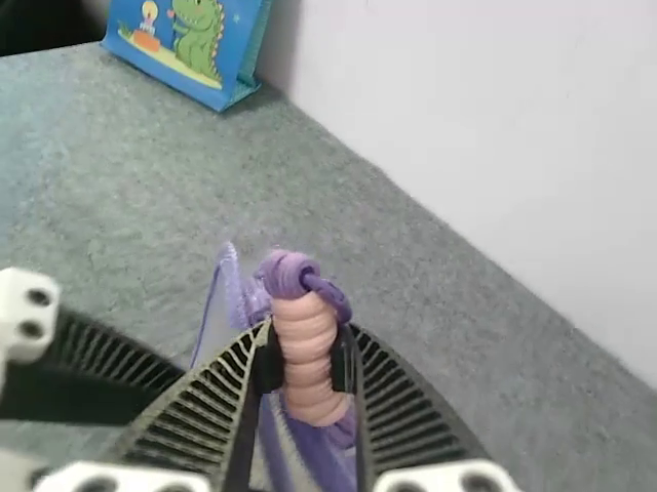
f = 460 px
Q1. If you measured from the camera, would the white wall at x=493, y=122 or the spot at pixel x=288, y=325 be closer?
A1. spot at pixel x=288, y=325

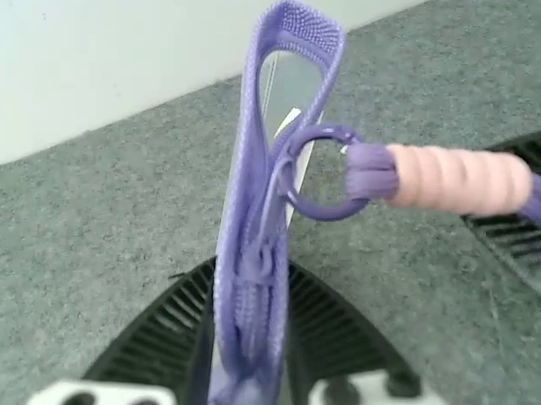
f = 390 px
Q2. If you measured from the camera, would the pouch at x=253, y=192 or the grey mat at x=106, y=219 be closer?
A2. pouch

